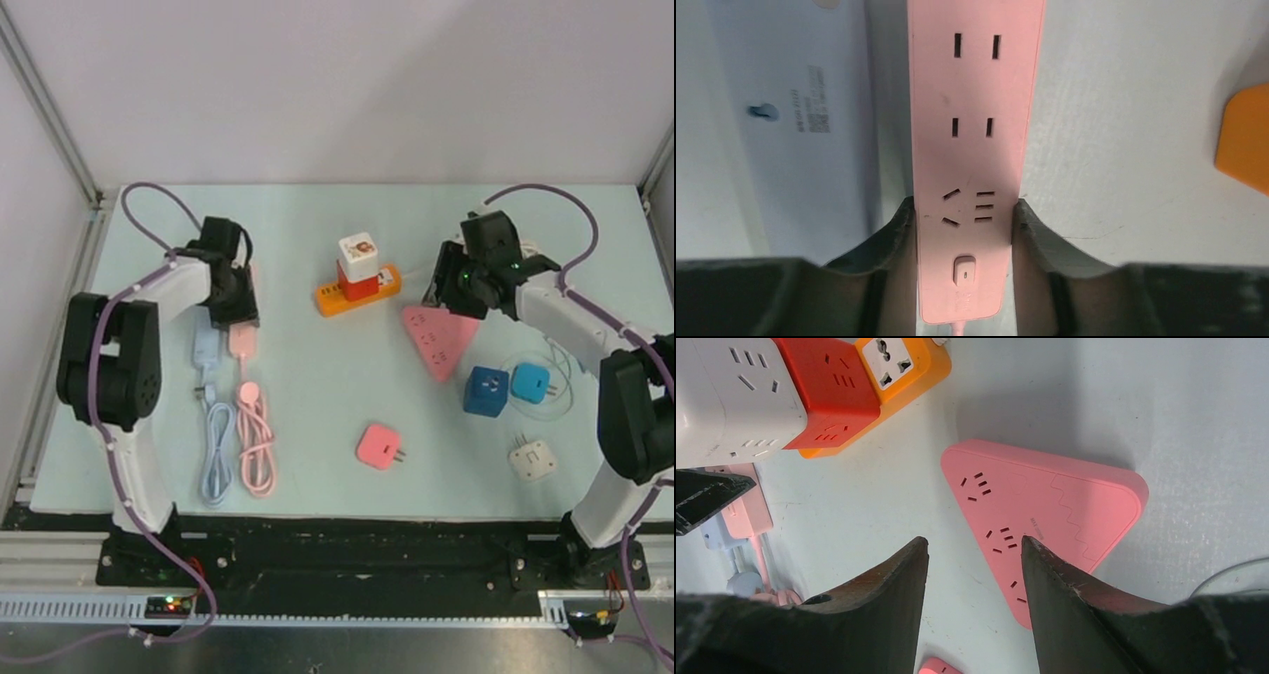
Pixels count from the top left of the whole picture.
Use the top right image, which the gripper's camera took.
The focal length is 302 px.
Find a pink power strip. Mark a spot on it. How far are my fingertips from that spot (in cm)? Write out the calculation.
Where the fingertips would meet: pixel (970, 206), depth ≈ 14.9 cm
Pink power strip: pixel (973, 105), depth ≈ 10.4 cm
Forward = object depth - fingertip depth = 10.4 - 14.9 = -4.5 cm
Right of the fingertips ≈ 0.1 cm
Down from the fingertips ≈ -4.1 cm
Total distance = sqrt(forward^2 + right^2 + down^2) = sqrt((-4.5)^2 + 0.1^2 + (-4.1)^2) = 6.1 cm
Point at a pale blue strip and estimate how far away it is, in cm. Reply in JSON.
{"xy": [787, 119], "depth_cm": 9.7}
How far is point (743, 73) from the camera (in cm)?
8.9
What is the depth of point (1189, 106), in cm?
14.8
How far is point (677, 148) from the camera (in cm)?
12.6
